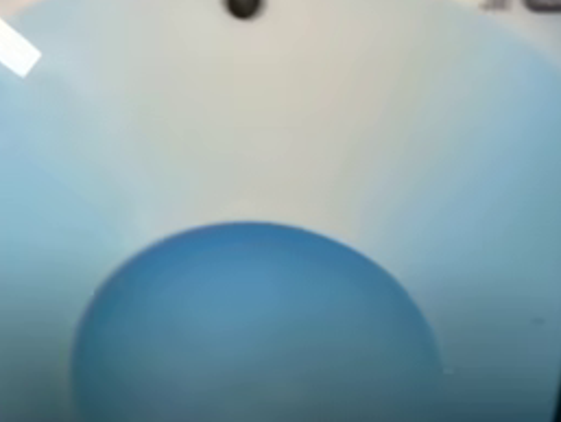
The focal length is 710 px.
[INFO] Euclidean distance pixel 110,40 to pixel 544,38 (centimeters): 4.2
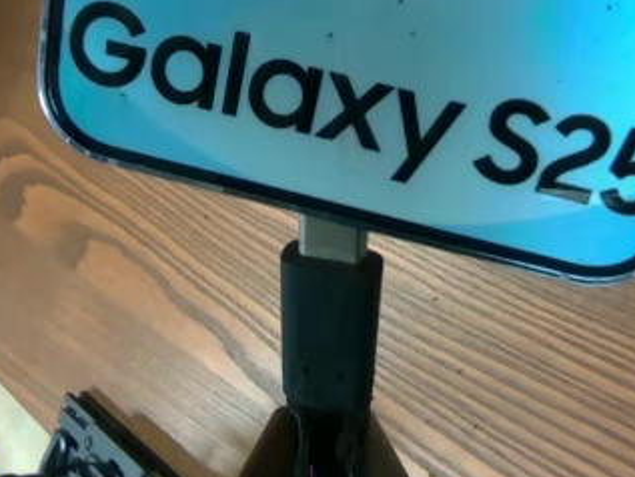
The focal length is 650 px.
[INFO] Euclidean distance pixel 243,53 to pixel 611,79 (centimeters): 3.4
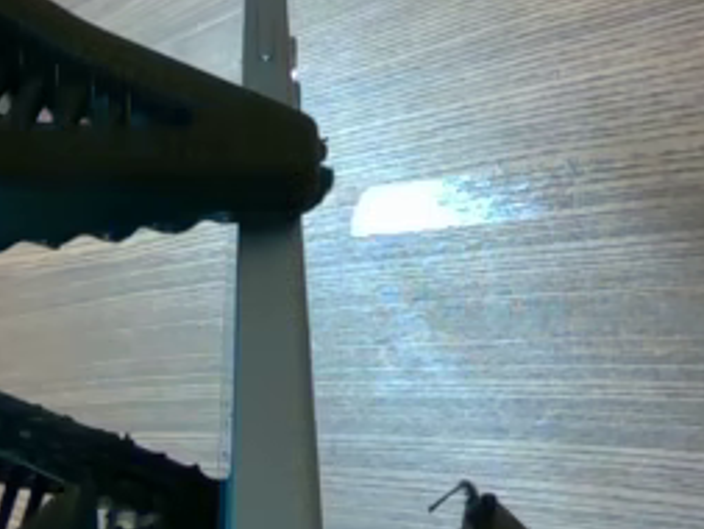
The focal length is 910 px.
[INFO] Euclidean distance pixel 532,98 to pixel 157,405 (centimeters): 22.1
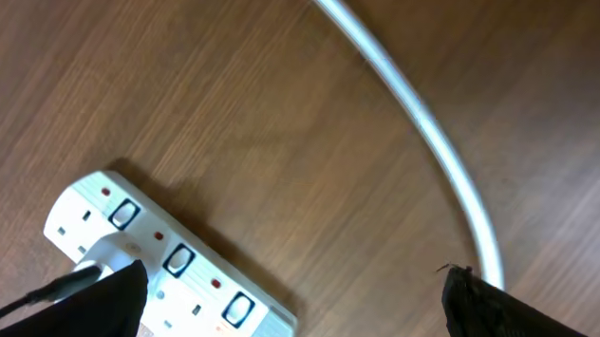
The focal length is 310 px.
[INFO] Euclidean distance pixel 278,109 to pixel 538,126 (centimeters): 17.3
